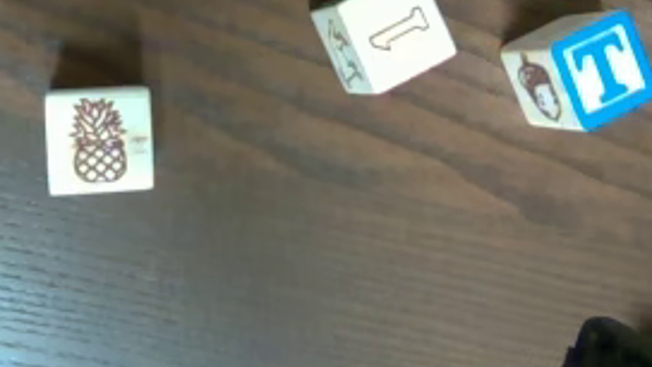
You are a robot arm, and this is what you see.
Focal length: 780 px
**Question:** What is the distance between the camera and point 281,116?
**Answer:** 263 mm

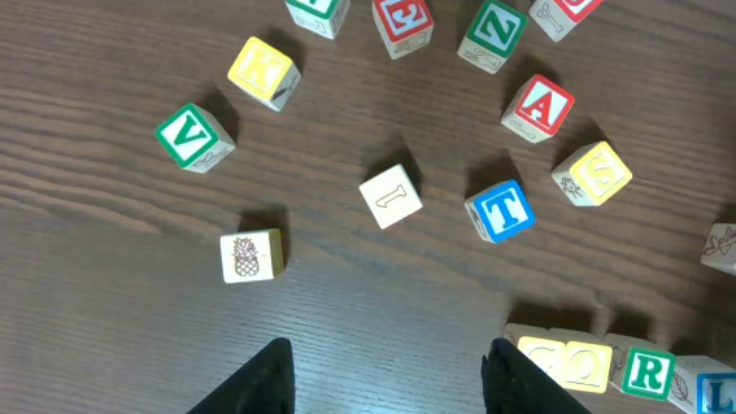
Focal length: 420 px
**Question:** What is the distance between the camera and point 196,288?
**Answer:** 292 mm

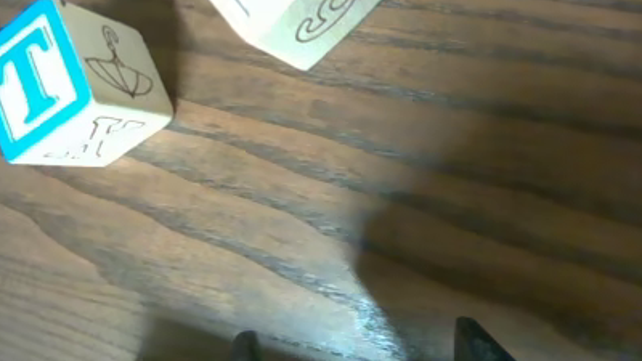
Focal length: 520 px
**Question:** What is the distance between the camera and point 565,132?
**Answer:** 109 mm

